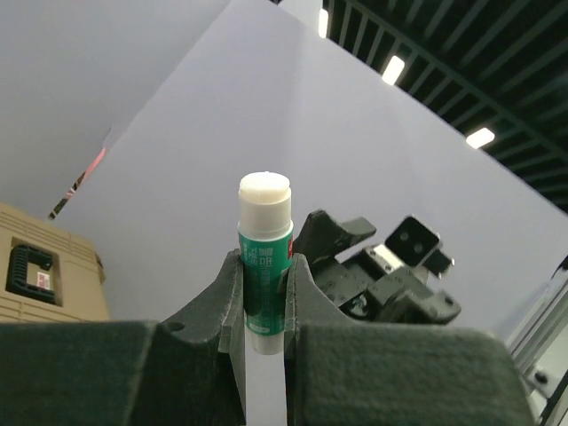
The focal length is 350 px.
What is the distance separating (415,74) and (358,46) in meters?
0.544

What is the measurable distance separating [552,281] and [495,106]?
1995mm

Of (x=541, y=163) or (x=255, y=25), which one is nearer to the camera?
(x=255, y=25)

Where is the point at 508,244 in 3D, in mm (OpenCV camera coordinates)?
(491, 60, 765)

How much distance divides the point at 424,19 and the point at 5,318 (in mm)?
2644

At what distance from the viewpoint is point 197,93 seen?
2.787ft

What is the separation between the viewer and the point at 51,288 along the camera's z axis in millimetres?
577

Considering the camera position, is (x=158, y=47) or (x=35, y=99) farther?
(x=158, y=47)

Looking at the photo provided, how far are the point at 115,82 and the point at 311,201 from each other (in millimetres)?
508

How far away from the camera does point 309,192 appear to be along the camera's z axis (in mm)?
811

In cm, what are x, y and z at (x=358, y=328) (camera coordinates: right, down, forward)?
(0.7, 1.0, 3.3)

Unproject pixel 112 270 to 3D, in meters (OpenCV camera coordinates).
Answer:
(-0.429, 0.130, 0.849)

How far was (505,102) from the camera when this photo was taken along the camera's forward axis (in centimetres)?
232.2

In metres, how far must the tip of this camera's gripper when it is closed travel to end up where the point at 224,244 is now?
0.693

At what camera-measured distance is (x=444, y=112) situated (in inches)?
112.26

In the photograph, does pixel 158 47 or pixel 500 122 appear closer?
pixel 158 47

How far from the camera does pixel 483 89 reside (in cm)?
235.8

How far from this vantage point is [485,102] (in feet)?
7.732

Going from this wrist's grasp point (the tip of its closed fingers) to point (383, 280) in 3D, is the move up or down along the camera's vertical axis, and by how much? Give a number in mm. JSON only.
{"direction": "down", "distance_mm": 36}

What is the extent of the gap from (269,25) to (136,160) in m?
0.464

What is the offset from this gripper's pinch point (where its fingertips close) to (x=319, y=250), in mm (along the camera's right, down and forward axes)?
(32, 8, 127)

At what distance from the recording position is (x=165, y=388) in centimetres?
3.7

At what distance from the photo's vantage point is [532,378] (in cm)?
71.5

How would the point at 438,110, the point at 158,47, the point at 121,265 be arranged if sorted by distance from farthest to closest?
the point at 438,110, the point at 121,265, the point at 158,47

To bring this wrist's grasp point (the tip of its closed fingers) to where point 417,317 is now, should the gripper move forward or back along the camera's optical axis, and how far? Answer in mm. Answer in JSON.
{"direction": "forward", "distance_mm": 93}

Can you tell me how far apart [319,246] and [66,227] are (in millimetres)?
835

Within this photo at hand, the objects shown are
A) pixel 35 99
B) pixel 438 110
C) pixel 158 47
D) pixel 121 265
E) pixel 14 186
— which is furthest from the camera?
pixel 438 110
